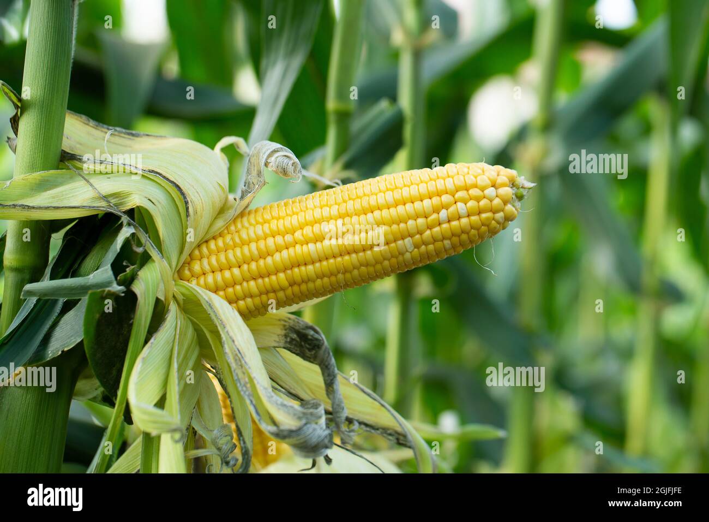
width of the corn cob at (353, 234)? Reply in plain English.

To grasp the corn cob at (353, 234), the gripper must open about 4.8cm.

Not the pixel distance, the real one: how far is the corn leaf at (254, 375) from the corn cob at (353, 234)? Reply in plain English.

Measured in 3D, the distance from the corn leaf at (254, 375) to the corn cob at (353, 234) is 8.3cm.

